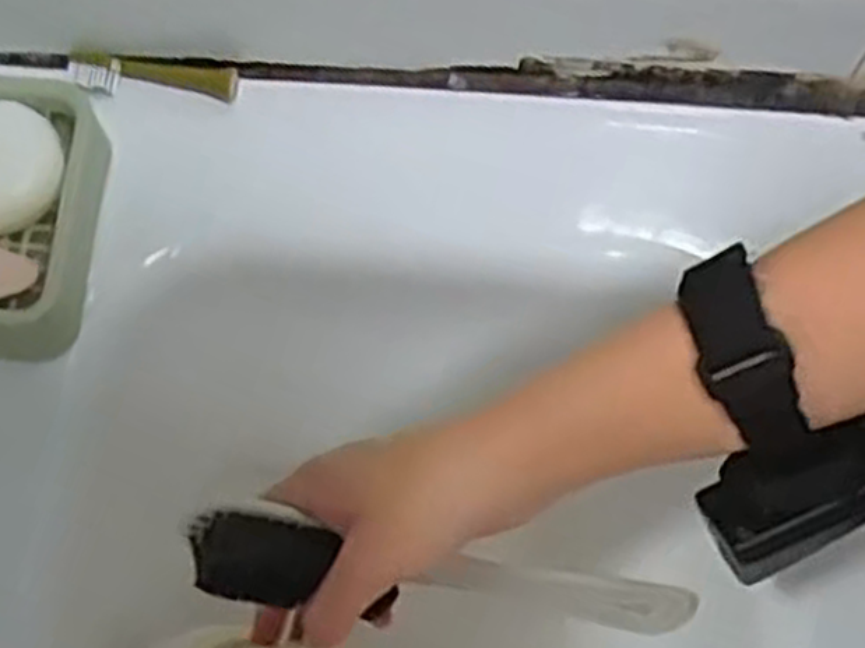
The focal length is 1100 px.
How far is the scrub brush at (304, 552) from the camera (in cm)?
44.4
